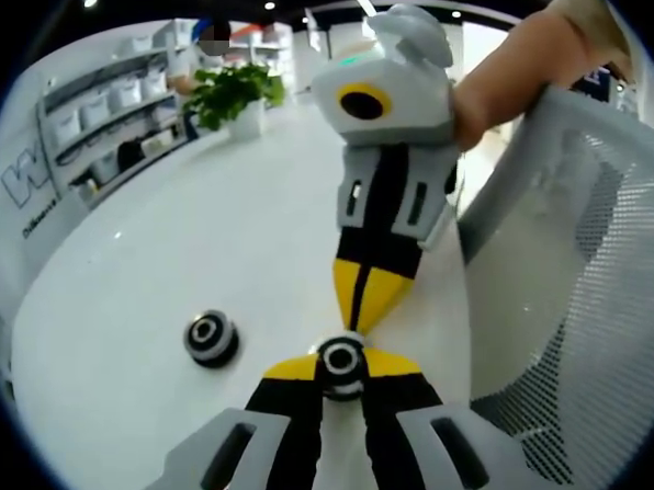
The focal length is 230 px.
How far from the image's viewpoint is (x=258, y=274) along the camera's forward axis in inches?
8.19

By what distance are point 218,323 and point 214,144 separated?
0.88 m

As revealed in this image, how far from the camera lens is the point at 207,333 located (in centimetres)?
14.1

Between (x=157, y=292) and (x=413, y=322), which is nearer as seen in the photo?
(x=413, y=322)

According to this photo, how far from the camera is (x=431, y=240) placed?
119mm

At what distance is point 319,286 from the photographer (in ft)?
0.62

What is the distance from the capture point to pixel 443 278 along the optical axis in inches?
6.90

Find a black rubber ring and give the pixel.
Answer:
(340, 360)

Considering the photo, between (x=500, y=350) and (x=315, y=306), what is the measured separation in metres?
1.08

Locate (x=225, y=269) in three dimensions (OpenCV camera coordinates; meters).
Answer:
(-0.103, 0.024, 0.220)

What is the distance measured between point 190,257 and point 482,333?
115.0 cm

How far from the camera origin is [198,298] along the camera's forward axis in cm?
19.3

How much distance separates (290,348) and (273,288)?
0.193ft

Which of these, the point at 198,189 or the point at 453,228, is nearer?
the point at 453,228

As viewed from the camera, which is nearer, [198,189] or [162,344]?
[162,344]

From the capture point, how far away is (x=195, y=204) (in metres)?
0.36

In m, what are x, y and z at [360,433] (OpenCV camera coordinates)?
(0.017, 0.106, 0.099)

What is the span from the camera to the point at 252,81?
0.57 meters
